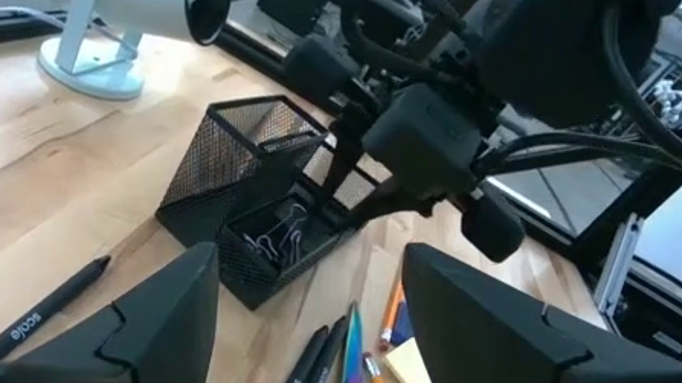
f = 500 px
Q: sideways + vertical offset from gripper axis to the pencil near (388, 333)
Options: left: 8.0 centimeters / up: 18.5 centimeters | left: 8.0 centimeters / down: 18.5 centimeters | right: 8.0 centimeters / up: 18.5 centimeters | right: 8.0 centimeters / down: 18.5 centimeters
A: right: 8.0 centimeters / down: 18.5 centimeters
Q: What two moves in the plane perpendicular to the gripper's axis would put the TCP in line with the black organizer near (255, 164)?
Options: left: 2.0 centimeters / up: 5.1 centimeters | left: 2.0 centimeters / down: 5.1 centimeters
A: left: 2.0 centimeters / down: 5.1 centimeters
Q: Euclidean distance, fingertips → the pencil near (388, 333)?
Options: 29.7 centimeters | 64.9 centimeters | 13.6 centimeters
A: 29.7 centimeters
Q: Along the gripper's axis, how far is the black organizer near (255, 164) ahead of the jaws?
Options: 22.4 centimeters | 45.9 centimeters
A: 22.4 centimeters
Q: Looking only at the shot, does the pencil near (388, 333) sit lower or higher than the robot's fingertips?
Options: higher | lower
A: lower
